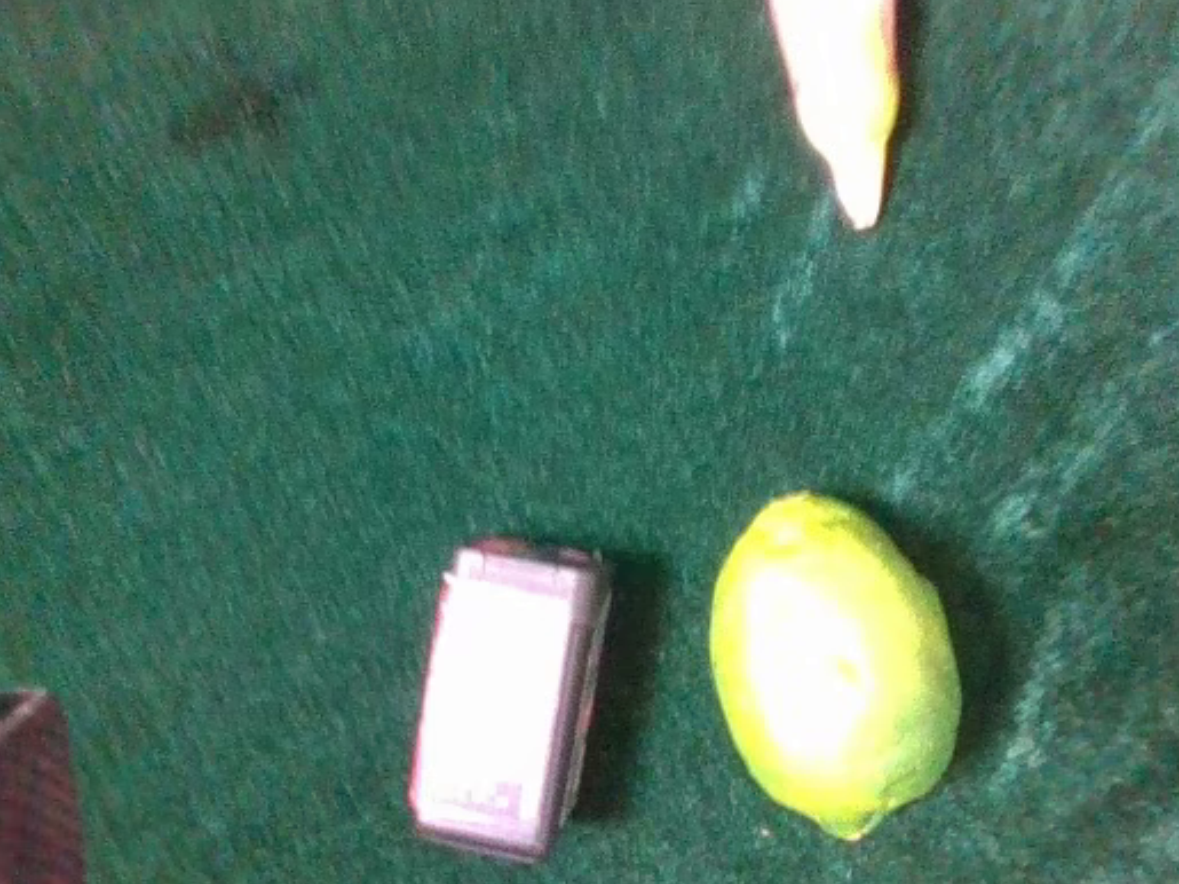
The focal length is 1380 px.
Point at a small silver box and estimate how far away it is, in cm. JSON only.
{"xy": [523, 608], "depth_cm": 35.8}
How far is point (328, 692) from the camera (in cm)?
40.8
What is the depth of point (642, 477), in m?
0.40
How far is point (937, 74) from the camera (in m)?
0.39
